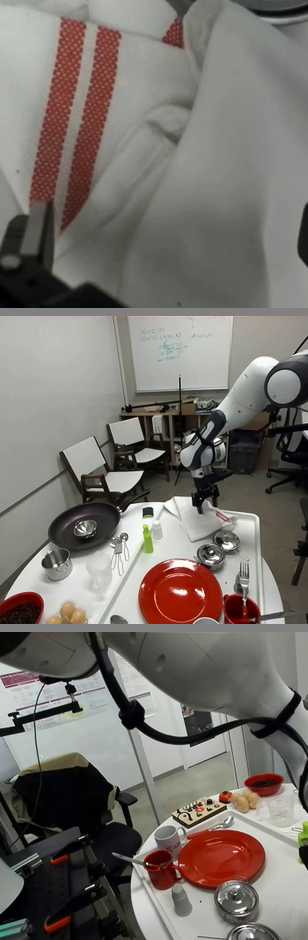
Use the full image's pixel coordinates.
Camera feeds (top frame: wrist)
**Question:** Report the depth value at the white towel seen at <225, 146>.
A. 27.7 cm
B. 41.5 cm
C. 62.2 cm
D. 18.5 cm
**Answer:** D

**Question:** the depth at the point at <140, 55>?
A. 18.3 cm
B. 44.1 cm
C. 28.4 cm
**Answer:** A

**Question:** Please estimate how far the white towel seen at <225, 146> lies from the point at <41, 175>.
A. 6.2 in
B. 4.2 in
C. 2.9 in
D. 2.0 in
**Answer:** C

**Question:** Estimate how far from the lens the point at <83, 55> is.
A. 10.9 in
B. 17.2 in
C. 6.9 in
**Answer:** C

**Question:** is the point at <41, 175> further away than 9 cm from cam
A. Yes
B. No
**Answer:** A

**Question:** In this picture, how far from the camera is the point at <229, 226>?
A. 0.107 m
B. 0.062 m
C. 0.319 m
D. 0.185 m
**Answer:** D

